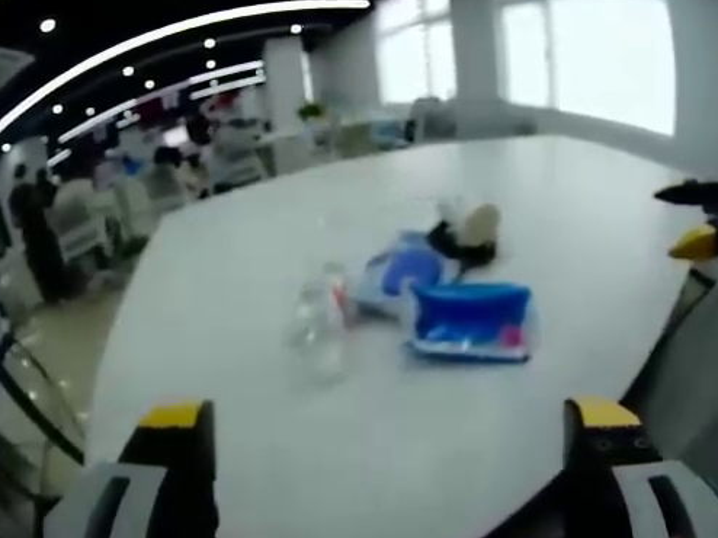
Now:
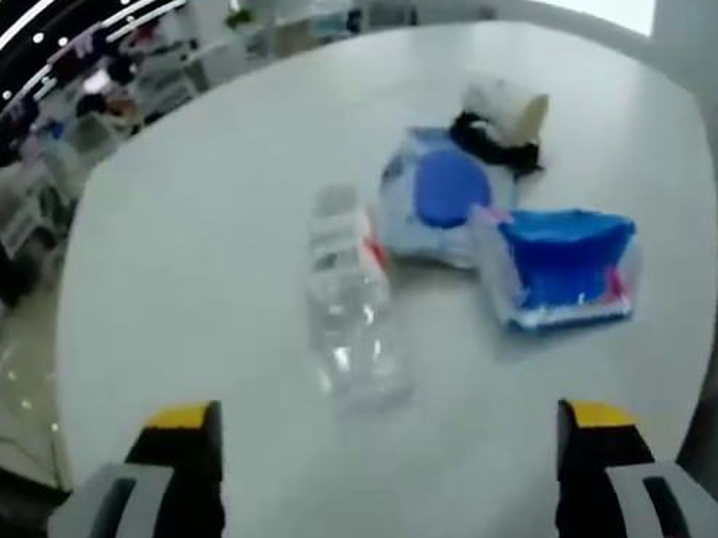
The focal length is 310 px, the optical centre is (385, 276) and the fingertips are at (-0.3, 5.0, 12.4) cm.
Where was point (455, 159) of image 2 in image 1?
[423, 253]
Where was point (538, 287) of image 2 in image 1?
[440, 329]
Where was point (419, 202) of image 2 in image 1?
[385, 279]
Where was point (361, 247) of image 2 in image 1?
[328, 295]
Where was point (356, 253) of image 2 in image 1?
[323, 298]
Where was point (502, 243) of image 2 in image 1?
[414, 298]
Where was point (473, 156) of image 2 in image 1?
[439, 252]
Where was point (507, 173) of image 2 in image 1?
[458, 264]
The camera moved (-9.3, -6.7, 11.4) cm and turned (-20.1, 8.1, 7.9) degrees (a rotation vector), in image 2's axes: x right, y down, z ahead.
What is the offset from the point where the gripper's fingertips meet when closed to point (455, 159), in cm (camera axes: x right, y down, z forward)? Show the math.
Same point in image 1: (423, 253)
Lens distortion: small
Without the rotation = (423, 253) rotated by (20.1, -8.1, -7.9) degrees = (368, 134)
Shift in x = 368 - 455 = -87 px
Pixels from centre = 368 - 385 = -17 px
Depth = (focal length × move right - pixels from centre × move ahead) / shift = (310 × (-9.3) - (-17) × 11.4) / (-87) = (-2883 - (-193.8)) / (-87) = -2689.2 / (-87) = 30.9 cm
Right of the camera ≈ 7.5 cm
Down from the camera ≈ -12.6 cm
From the fingertips = (right, down, depth) - fingertips = (7.5, -12.6, 30.9) - (-0.3, 5.0, 12.4) = (7.8, -17.6, 18.5) cm
Between the fingers? no
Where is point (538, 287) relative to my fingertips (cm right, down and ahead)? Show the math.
Same point in image 1: (440, 329)
Lens distortion: too large to triangulate
Depth ≈ 19.0 cm
Right of the camera ≈ 10.3 cm
Down from the camera ≈ 0.7 cm
From the fingertips = (right, down, depth) - fingertips = (10.3, 0.7, 19.0) - (-0.3, 5.0, 12.4) = (10.6, -4.3, 6.6) cm
Between the fingers? no
